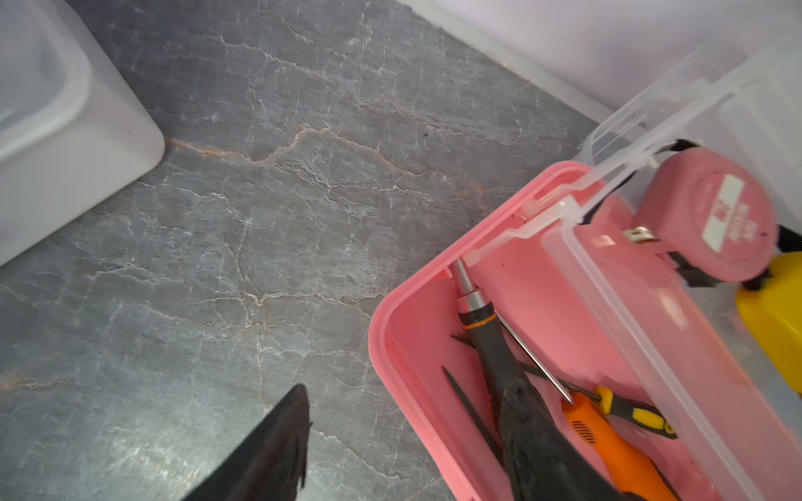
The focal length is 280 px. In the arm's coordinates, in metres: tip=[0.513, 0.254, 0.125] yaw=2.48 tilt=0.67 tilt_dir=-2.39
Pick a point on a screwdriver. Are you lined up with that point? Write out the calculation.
Screwdriver: pixel (490, 342)
Going straight down, the gripper lands at: (392, 377)
Error right in the picture ≈ 0.068 m
Error up in the picture ≈ 0.009 m
Picture right, in the arm's axes = (cos(yaw), sin(yaw)) = (cos(2.48), sin(2.48)) = (-0.789, 0.614)
Picture up, in the arm's axes = (-sin(yaw), cos(yaw)) = (-0.614, -0.789)
Move = error right * picture right + error up * picture up = 0.068 * (-0.789, 0.614) + 0.009 * (-0.614, -0.789) = (-0.059, 0.035) m
Goal = tip + move = (0.513, 0.254) + (-0.059, 0.035) = (0.454, 0.289) m
Distance to move = sqrt((-0.059)^2 + 0.035^2) = 0.069 m
Lined up (within 0.02 m)? 0.069 >= 0.02, so no
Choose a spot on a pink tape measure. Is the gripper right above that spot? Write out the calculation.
Pink tape measure: pixel (711, 217)
Going straight down, the gripper lands at: (392, 377)
Error right in the picture ≈ 0.152 m
Error up in the picture ≈ 0.070 m
Picture right, in the arm's axes = (cos(yaw), sin(yaw)) = (cos(2.48), sin(2.48)) = (-0.789, 0.614)
Picture up, in the arm's axes = (-sin(yaw), cos(yaw)) = (-0.614, -0.789)
Move = error right * picture right + error up * picture up = 0.152 * (-0.789, 0.614) + 0.070 * (-0.614, -0.789) = (-0.163, 0.038) m
Goal = tip + move = (0.513, 0.254) + (-0.163, 0.038) = (0.350, 0.292) m
Distance to move = sqrt((-0.163)^2 + 0.038^2) = 0.167 m
Lined up (within 0.02 m)? 0.167 >= 0.02, so no
